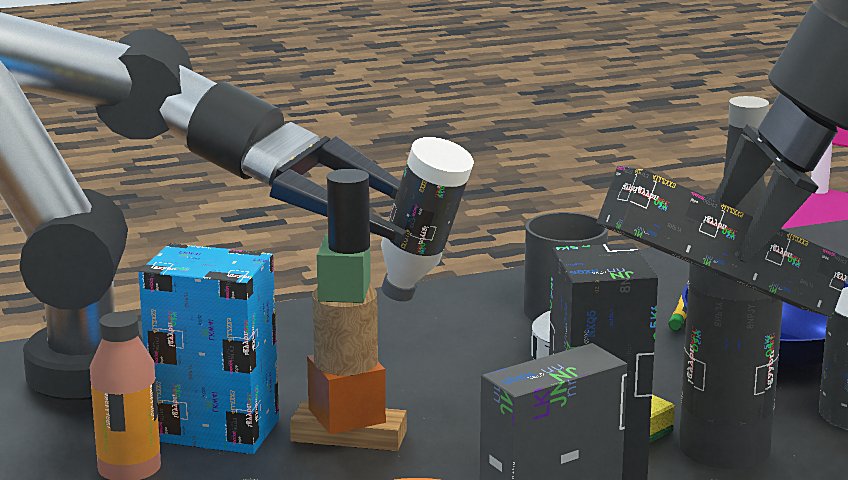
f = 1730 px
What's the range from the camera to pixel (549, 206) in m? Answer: 3.99 m
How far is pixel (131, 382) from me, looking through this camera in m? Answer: 1.36 m
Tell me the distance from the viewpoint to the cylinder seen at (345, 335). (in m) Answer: 1.40 m
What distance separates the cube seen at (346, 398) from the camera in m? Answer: 1.42 m
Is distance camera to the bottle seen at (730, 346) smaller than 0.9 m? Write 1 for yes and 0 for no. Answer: 0
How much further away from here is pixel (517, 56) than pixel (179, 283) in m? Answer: 3.79 m
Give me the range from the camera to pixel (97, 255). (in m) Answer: 1.48 m
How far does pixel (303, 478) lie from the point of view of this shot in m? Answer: 1.40 m
